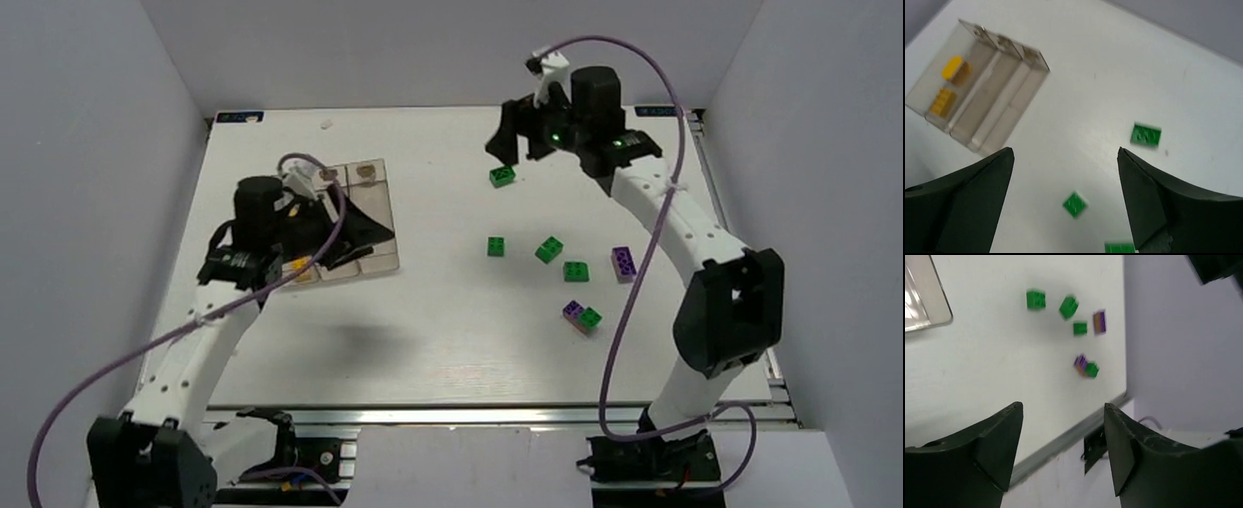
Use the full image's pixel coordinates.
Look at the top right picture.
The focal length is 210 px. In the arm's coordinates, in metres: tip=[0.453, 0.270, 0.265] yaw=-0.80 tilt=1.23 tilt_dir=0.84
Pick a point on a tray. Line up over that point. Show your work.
Tray: pixel (1010, 100)
Going straight down, the gripper lands at: (1097, 182)
Offset right in the image ≈ -0.185 m
Offset up in the image ≈ 0.180 m
Image right, in the arm's axes = (cos(yaw), sin(yaw)) = (cos(-0.80), sin(-0.80)) = (0.697, -0.717)
Image up, in the arm's axes = (-sin(yaw), cos(yaw)) = (0.717, 0.697)
Move = offset right · image right + offset up · image up = -0.185 · (0.697, -0.717) + 0.180 · (0.717, 0.697) = (0.000, 0.258) m
Goal = tip + move = (0.453, 0.270) + (0.000, 0.258) = (0.453, 0.528) m
Length of the move = √(0.000² + 0.258²) = 0.258 m
Already lined up (within 0.02 m)? 0.258 ≥ 0.02, so no
